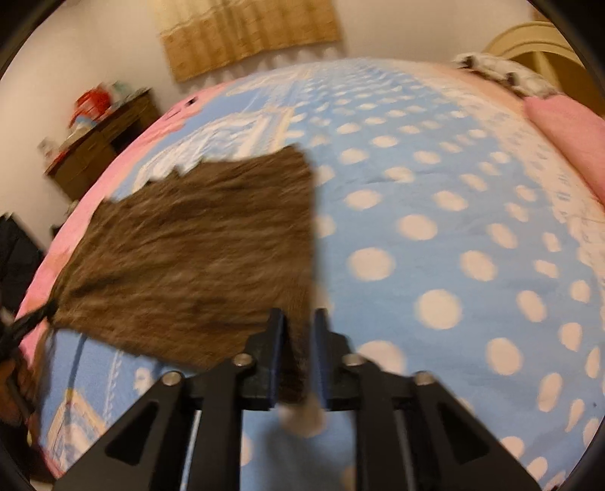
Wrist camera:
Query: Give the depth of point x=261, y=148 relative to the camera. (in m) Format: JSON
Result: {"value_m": 0.305}
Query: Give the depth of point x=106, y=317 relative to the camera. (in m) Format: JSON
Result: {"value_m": 0.178}
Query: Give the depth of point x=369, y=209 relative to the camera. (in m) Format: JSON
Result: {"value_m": 0.197}
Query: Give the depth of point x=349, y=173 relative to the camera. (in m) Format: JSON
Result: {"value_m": 0.230}
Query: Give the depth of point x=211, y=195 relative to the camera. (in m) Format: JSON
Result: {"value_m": 0.226}
